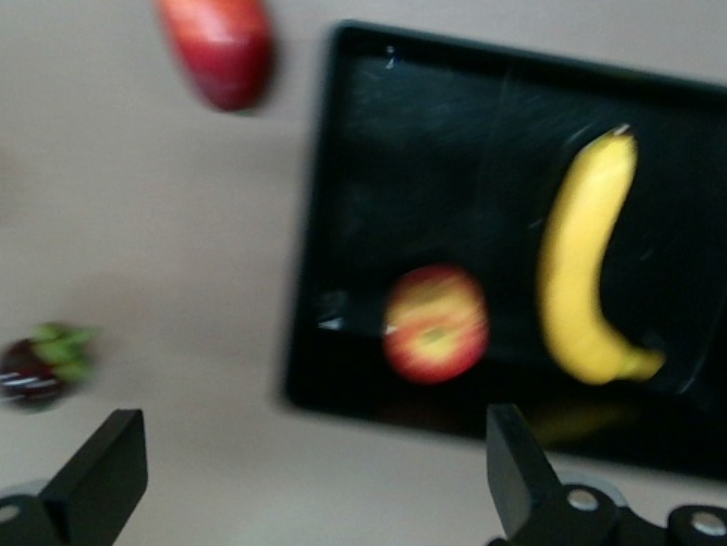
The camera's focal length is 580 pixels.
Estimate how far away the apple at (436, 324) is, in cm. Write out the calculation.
Physical size ≈ 8.1 cm
Edge pixels: (436, 265), (436, 382)
Size in the image = 382 - 265 = 117 px
Depth = focal length · physical size / size in the image = 580 · 8.1 / 117 = 40.2 cm
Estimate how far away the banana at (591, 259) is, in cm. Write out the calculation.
Physical size ≈ 16.9 cm
Edge pixels: (577, 155), (608, 381)
Size in the image = √((608 - 577)² + (381 - 155)²) = 228 px
Depth = focal length · physical size / size in the image = 580 · 16.9 / 228 = 43.0 cm
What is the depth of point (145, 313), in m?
0.467
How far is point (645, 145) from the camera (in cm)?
40.4
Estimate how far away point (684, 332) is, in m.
0.438
